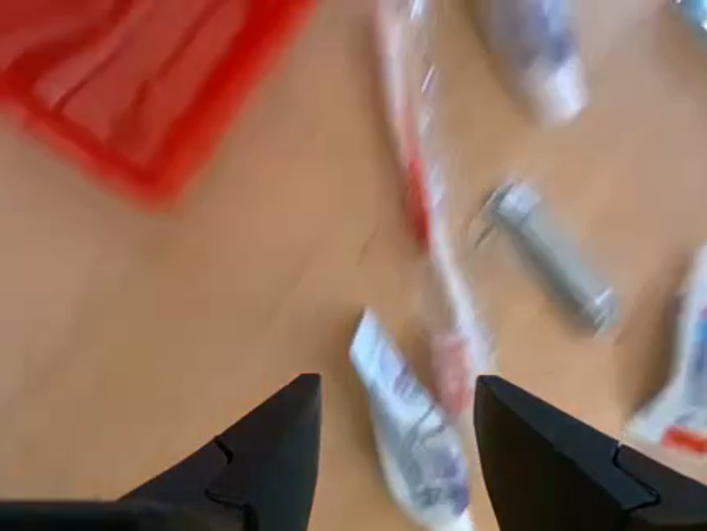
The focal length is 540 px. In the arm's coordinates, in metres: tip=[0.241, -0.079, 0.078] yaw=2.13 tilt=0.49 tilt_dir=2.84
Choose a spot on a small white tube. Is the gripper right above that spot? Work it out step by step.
Small white tube: at (412, 452)
Spot straight below the gripper: (283, 348)
Gap right in the image ≈ 0.046 m
Gap up in the image ≈ -0.039 m
Image right, in the arm's axes = (cos(yaw), sin(yaw)) = (cos(2.13), sin(2.13)) = (-0.531, 0.848)
Image up, in the arm's axes = (-sin(yaw), cos(yaw)) = (-0.848, -0.531)
Move = gap right × image right + gap up × image up = 0.046 × (-0.531, 0.848) + (-0.039) × (-0.848, -0.531) = (0.009, 0.060) m
Goal = tip + move = (0.241, -0.079) + (0.009, 0.060) = (0.250, -0.019) m
Length of the move = √(0.009² + 0.060²) = 0.061 m
Lined up (within 0.02 m)? 0.061 ≥ 0.02, so no
